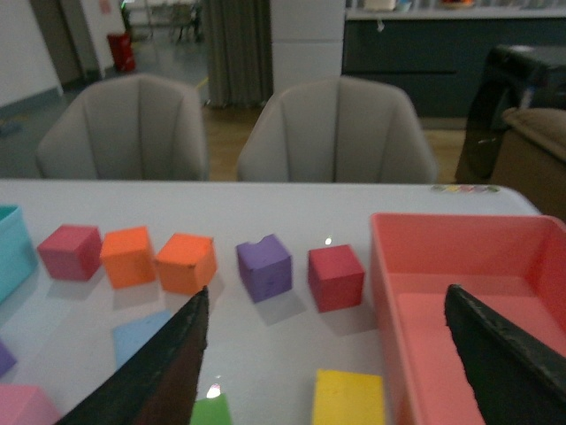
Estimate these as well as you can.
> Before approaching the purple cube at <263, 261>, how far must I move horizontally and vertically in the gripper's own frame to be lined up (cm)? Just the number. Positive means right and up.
-3.4, -20.9
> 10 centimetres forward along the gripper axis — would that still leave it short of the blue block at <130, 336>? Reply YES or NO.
YES
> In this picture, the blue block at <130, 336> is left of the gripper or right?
left
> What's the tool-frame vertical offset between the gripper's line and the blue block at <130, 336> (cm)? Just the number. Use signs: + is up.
-23.9
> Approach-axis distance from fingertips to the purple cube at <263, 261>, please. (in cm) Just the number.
29.0
